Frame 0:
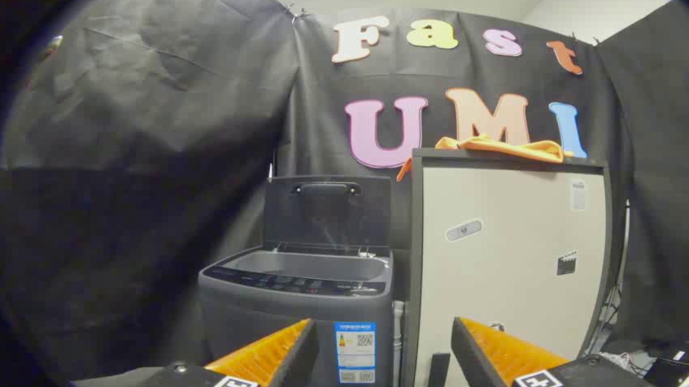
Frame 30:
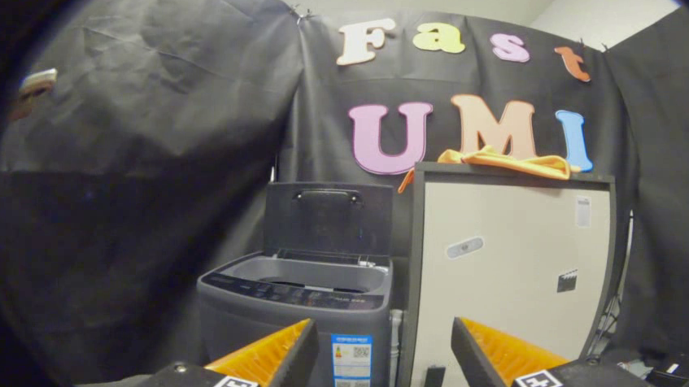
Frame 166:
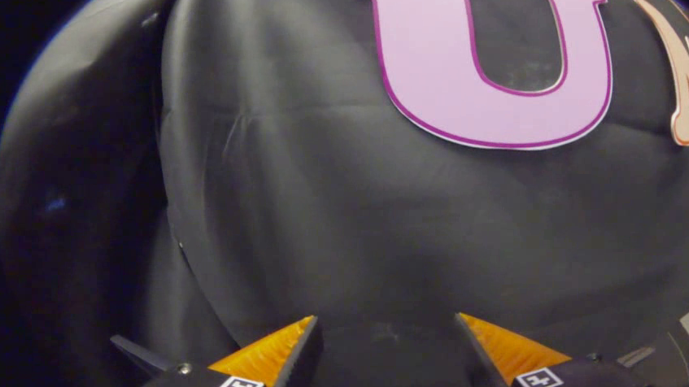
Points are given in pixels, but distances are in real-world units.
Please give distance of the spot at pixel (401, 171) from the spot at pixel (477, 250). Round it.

roughly 5 in

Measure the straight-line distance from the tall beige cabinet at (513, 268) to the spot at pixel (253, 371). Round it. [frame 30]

The distance is about 15 in.

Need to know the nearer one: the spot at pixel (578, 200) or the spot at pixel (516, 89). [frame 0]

The spot at pixel (578, 200) is closer to the camera.

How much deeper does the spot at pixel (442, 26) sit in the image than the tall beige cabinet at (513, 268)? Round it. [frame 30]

Depth difference is 22 in.

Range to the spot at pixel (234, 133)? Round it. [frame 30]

Close to 28 in.

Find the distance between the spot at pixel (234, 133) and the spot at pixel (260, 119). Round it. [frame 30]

Close to 5 in.

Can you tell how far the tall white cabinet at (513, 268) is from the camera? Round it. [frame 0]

13 in, roughly.

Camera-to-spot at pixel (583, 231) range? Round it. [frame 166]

Somewhere near 9 in.

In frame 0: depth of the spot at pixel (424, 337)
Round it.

I'd estimate 14 in.

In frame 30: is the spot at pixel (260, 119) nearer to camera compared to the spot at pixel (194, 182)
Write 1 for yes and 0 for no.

0

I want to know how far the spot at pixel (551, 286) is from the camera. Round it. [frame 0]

That's 12 in.

